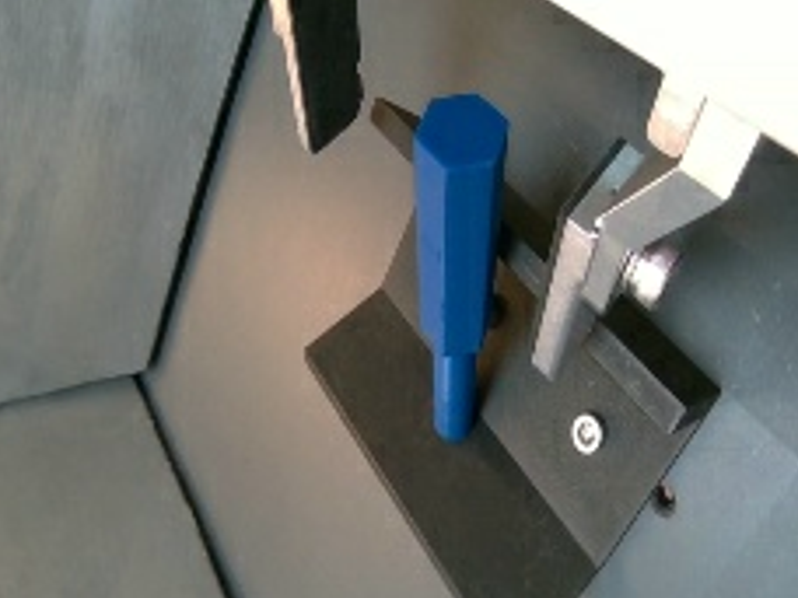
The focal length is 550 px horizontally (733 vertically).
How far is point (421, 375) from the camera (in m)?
0.216
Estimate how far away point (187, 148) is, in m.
0.322
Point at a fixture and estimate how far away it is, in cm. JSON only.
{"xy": [526, 505], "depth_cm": 19.0}
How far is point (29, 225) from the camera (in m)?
0.341
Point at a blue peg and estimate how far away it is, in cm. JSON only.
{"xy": [453, 253], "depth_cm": 13.8}
